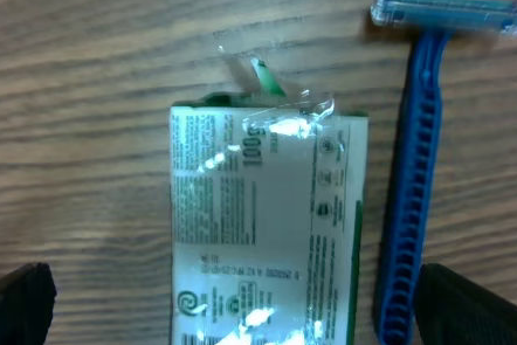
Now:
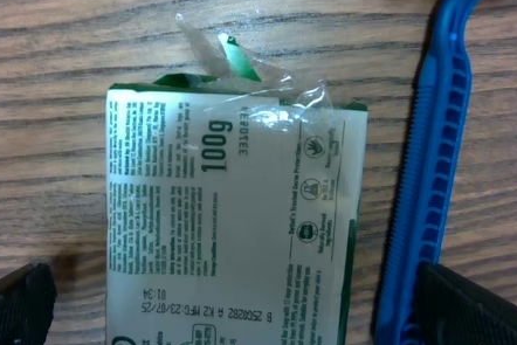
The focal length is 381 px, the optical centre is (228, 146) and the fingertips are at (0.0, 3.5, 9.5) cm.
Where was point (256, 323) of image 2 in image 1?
[287, 280]
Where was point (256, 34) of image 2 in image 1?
[280, 56]
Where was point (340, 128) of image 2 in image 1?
[347, 130]
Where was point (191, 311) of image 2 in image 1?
[237, 271]
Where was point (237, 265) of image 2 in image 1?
[272, 236]
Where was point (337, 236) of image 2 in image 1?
[347, 213]
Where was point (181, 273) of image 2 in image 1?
[229, 242]
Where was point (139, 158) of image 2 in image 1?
[196, 157]
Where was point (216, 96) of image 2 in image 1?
[252, 109]
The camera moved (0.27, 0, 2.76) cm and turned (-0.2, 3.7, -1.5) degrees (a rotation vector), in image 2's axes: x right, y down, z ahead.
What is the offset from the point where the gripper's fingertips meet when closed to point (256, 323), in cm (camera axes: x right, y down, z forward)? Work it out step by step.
Same point in image 1: (287, 280)
Lens distortion: small
Corrected for the turn = (287, 280) rotated by (0.2, -3.7, 1.5) degrees = (259, 279)
Disparity in y = 279 - 323 = -44 px
Pixels from centre = 279 - 146 = 133 px
Depth = (focal length * move down - pixels from centre * move ahead) / disparity = (381 * 0 - 133 * 2.76) / (-44) = (0 - 367.08) / (-44) = -367.08 / (-44) = 8.3 cm
Right of the camera = (x - centre x) * depth / focal length = (256 - 228) * 8.3 / 381 = 0.6 cm
Down from the camera = (y - centre y) * depth / focal length = (323 - 146) * 8.3 / 381 = 3.9 cm
Offset = (right, down, depth) - fingertips = (0.6, 3.9, 8.3) - (0.0, 3.5, 9.5) = (0.6, 0.4, -1.2) cm
Between the fingers? yes
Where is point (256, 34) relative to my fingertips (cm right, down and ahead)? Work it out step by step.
Same point in image 1: (280, 56)
Lens distortion: small
Corrected for the turn = (280, 56) rotated by (0.2, -3.7, 1.5) degrees = (257, 56)
Disparity in y = 56 - 34 = 22 px
Pixels from centre = 56 - 146 = -90 px
Depth = (focal length * move down - pixels from centre * move ahead) / disparity = (381 * 0 - (-90) * 2.76) / 22 = (0 - (-248.4)) / 22 = 248.4 / 22 = 11.3 cm
Right of the camera = (x - centre x) * depth / focal length = (256 - 228) * 11.3 / 381 = 0.8 cm
Down from the camera = (y - centre y) * depth / focal length = (34 - 146) * 11.3 / 381 = -3.3 cm
Offset = (right, down, depth) - fingertips = (0.8, -3.3, 11.3) - (0.0, 3.5, 9.5) = (0.8, -6.8, 1.8) cm
Between the fingers? no
